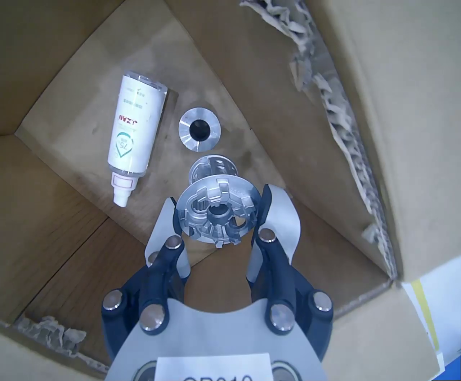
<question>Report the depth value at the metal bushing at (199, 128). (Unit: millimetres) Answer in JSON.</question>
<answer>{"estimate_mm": 197}</answer>
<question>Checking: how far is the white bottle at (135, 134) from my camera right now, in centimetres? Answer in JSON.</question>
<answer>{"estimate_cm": 17.2}</answer>
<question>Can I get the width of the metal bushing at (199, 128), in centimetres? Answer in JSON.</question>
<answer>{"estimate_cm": 4.7}</answer>
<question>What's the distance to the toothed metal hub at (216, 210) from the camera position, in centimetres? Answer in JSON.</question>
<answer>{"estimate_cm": 11.9}</answer>
